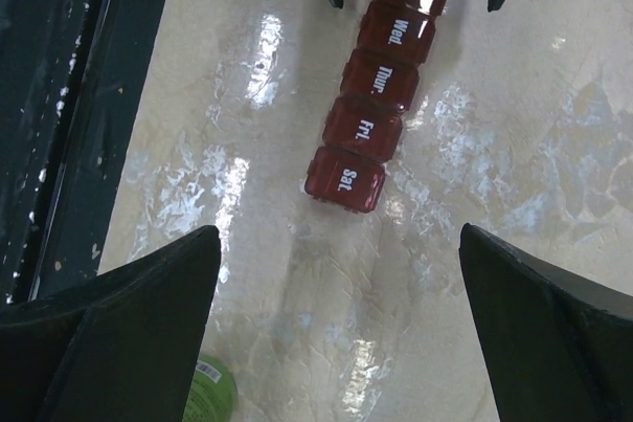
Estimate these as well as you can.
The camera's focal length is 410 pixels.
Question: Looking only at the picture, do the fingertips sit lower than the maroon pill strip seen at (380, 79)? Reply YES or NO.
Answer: YES.

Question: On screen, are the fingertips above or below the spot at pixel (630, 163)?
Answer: The fingertips appear below the spot at pixel (630, 163) in the image.

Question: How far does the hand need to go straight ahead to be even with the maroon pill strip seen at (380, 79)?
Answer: About 10.4 cm, forward only.

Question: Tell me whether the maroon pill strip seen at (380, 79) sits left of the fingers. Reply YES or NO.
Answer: NO

